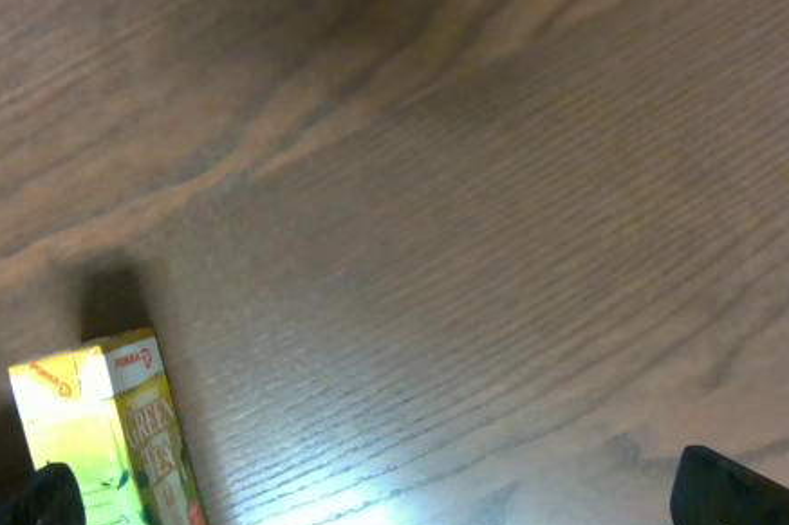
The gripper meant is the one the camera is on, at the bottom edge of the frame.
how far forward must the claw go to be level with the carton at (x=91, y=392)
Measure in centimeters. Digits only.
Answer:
11.3
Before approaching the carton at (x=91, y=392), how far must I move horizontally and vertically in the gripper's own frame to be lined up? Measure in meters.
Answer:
left by 0.104 / down by 0.055
